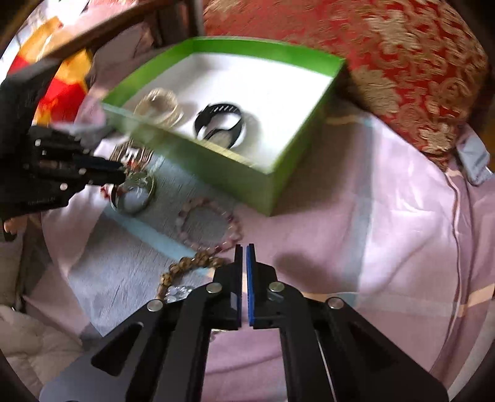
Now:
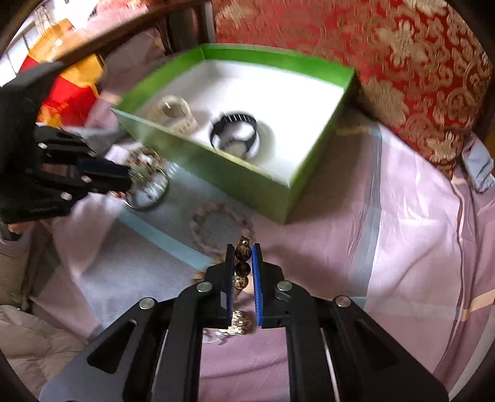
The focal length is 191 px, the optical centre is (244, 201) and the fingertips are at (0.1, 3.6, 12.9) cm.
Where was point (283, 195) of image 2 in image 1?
[268, 184]
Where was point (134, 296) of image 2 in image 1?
[120, 292]
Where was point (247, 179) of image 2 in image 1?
[231, 169]
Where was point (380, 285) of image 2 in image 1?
[371, 280]
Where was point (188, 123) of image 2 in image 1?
[175, 116]
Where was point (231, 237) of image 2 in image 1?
[216, 232]
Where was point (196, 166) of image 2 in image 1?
[182, 158]
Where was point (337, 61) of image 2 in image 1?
[326, 51]
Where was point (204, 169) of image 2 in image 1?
[189, 162]
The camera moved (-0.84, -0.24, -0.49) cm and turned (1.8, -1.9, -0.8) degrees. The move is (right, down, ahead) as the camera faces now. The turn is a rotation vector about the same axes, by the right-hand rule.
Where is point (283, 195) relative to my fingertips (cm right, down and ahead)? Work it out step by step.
Same point in image 1: (268, 184)
Lens distortion: too large to triangulate
Estimated depth ≈ 12.1 cm
Right of the camera = (x - centre x) * depth / focal length = (283 - 244) * 12.1 / 191 = 2.5 cm
Down from the camera = (y - centre y) * depth / focal length = (195 - 201) * 12.1 / 191 = -0.4 cm
Offset = (right, down, depth) - fingertips = (2.5, -0.4, 12.1) - (0.1, 3.6, 12.9) = (2.4, -4.0, -0.8) cm
Between the fingers? no
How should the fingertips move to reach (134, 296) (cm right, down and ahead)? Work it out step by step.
Same point in image 1: (120, 292)
Lens distortion: too large to triangulate
Estimated depth ≈ 14.7 cm
Right of the camera ≈ -10.8 cm
Down from the camera ≈ 9.4 cm
Offset = (right, down, depth) - fingertips = (-10.8, 9.4, 14.7) - (0.1, 3.6, 12.9) = (-10.9, 5.8, 1.8) cm
Between the fingers? no
